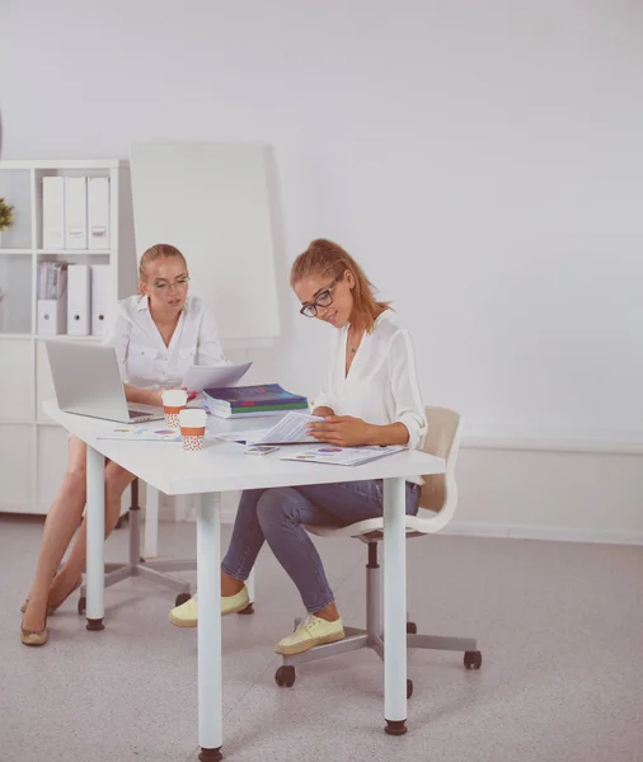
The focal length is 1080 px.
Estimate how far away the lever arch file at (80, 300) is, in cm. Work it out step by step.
Edge pixels: (78, 264), (78, 336)
True size ~ 32.8 cm
Size in the image = 336 - 264 = 72 px
Depth = focal length * true size / size in the image = 1080 * 32.8 / 72 = 492.0 cm
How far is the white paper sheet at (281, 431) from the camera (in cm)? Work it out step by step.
Edge pixels: (223, 438), (324, 418)
True size ~ 26.7 cm
Size in the image = sqrt((324 - 223)**2 + (438 - 418)**2) = 103 px
Depth = focal length * true size / size in the image = 1080 * 26.7 / 103 = 280.0 cm
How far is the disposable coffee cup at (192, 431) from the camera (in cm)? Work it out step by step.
Edge pixels: (192, 407), (192, 450)
True size ~ 10.8 cm
Size in the image = 450 - 407 = 43 px
Depth = focal length * true size / size in the image = 1080 * 10.8 / 43 = 271.3 cm
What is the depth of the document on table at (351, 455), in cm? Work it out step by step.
Edge pixels: (284, 455), (390, 455)
True size ~ 26.3 cm
Size in the image = 390 - 284 = 106 px
Depth = focal length * true size / size in the image = 1080 * 26.3 / 106 = 268.0 cm
